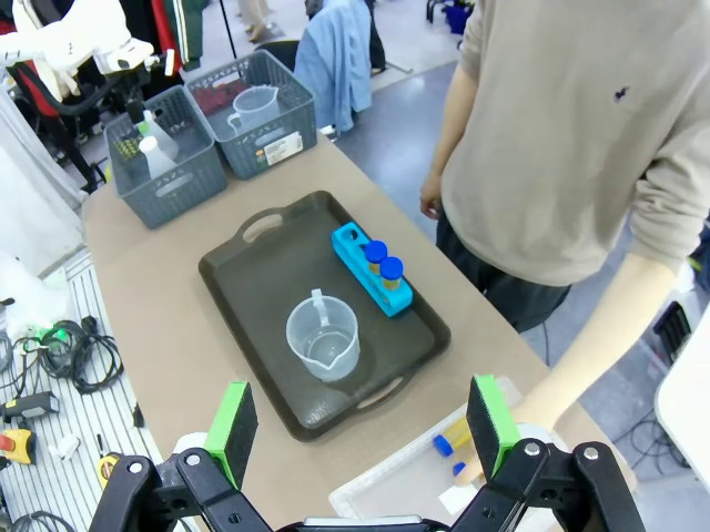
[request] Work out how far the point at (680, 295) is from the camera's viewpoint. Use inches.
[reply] 55.2 in
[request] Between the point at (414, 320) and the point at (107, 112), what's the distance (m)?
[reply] 3.040 m
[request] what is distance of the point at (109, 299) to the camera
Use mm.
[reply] 714 mm
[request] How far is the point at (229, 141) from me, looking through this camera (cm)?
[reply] 72.4 cm
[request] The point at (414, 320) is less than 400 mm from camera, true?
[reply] No
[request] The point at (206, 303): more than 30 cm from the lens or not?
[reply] Yes
